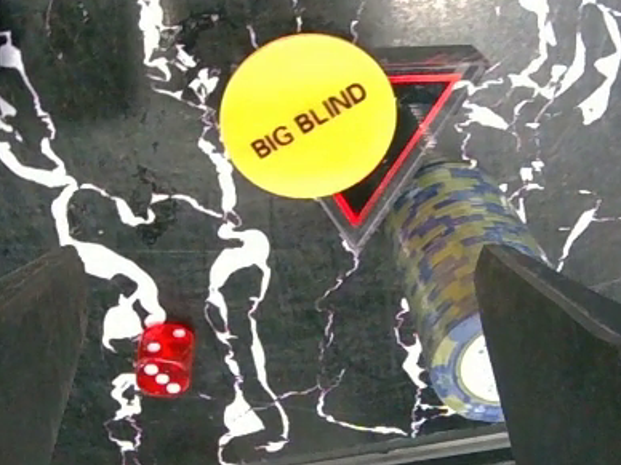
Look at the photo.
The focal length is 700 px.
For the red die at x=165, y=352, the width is 2 centimetres.
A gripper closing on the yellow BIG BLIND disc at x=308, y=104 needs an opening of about 5 centimetres.
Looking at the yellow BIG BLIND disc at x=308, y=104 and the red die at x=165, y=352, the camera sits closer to the yellow BIG BLIND disc.
